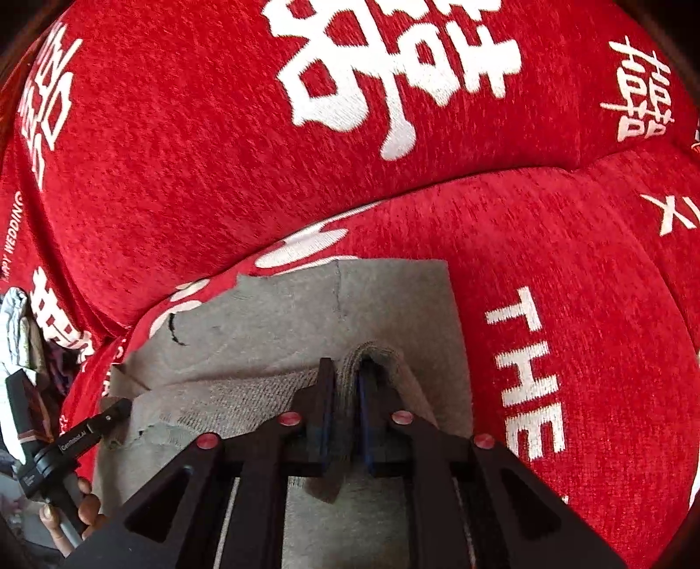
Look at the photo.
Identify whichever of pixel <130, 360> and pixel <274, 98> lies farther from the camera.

Pixel <130, 360>.

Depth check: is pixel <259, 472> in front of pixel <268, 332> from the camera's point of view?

Yep.

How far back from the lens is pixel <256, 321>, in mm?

212 millimetres.

